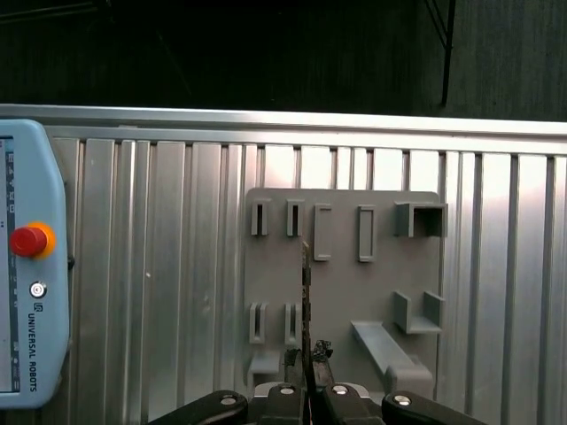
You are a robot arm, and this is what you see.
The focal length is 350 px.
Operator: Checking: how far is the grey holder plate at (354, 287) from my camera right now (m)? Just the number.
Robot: 0.374
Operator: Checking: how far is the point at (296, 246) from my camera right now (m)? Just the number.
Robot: 0.375
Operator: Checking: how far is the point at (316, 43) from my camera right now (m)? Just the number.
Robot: 1.171
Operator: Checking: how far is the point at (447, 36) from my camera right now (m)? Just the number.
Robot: 1.039
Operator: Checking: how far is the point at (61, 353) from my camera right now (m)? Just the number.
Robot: 0.353
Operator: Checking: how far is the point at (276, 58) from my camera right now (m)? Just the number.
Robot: 1.171
